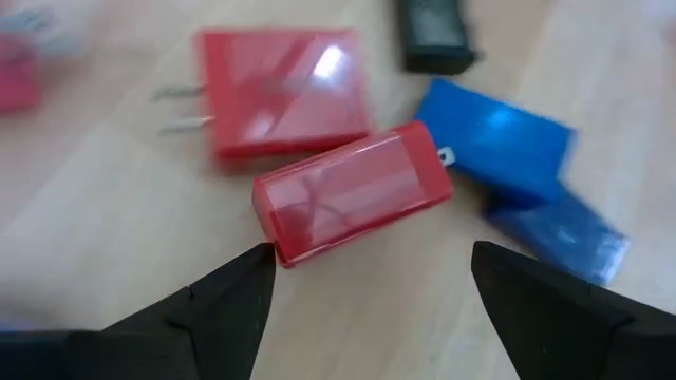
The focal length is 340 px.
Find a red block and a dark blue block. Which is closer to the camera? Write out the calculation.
Red block: pixel (332, 196), depth ~ 9.9 cm
Dark blue block: pixel (508, 144), depth ~ 14.0 cm
Depths: 9.9 < 14.0
Closer: red block
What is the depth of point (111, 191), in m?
0.124
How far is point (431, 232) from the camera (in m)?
0.155
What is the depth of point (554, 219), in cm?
15.2
